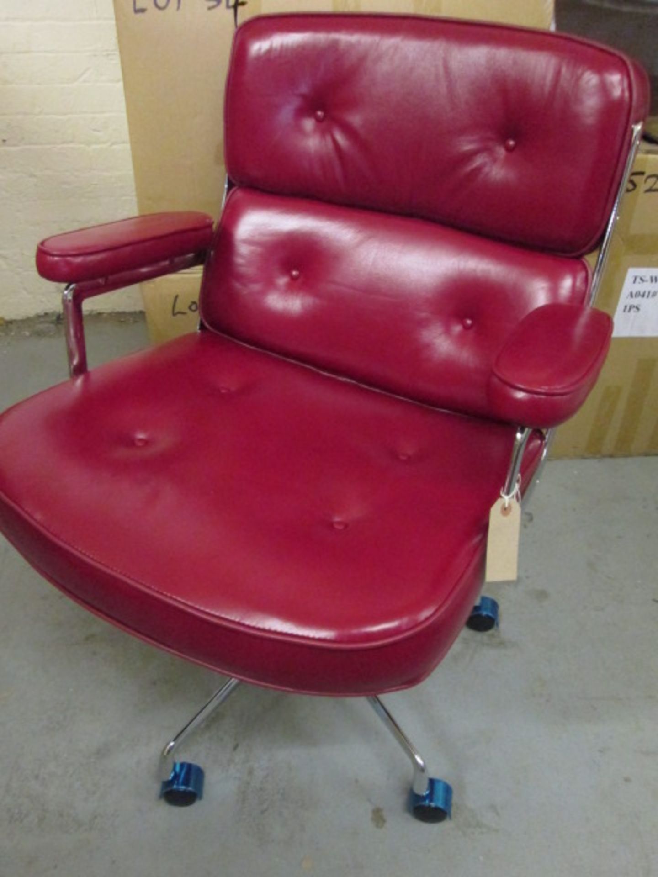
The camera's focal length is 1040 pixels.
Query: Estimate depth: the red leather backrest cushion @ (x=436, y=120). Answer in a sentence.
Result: The depth of the red leather backrest cushion @ (x=436, y=120) is 136 centimeters.
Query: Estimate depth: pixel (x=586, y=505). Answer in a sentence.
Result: The depth of pixel (x=586, y=505) is 189 centimeters.
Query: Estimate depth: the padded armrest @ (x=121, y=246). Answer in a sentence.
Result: The depth of the padded armrest @ (x=121, y=246) is 135 centimeters.
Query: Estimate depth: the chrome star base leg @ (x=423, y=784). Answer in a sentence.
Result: The depth of the chrome star base leg @ (x=423, y=784) is 136 centimeters.
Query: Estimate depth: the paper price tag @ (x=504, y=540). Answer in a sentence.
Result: The depth of the paper price tag @ (x=504, y=540) is 116 centimeters.
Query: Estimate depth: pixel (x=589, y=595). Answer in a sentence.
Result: The depth of pixel (x=589, y=595) is 170 centimeters.
